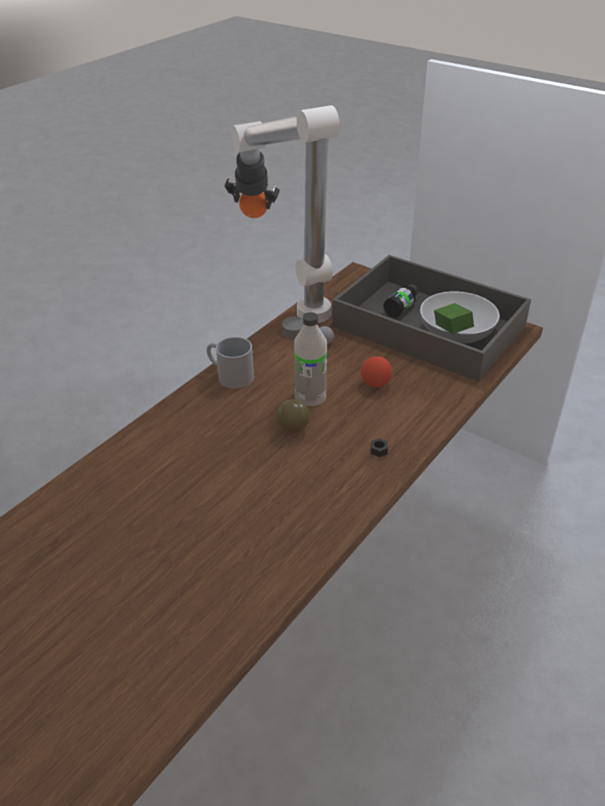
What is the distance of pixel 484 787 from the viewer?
1693mm

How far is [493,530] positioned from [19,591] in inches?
57.45

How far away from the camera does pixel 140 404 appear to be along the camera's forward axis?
273.4 centimetres

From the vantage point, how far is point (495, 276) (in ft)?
7.281

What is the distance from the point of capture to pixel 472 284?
182.6cm

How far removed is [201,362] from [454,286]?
1.319 meters

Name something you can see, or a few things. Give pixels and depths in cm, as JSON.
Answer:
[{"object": "cap", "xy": [291, 327], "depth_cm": 177.6}]

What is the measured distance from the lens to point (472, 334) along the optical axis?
1.683 metres

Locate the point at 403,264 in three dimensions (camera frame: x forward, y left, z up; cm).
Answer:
(191.2, -25.5, 35.0)

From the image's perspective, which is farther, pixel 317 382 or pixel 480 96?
pixel 480 96

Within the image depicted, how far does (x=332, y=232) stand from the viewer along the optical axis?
12.287 ft

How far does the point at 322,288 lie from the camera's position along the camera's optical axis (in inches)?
70.61

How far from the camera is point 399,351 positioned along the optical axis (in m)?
1.735

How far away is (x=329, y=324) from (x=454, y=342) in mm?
329

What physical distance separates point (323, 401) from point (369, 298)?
421mm

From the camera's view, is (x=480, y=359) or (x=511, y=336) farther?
(x=511, y=336)

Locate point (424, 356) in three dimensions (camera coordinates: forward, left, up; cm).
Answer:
(170.1, -27.2, 10.3)

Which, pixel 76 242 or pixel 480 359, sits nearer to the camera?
pixel 480 359
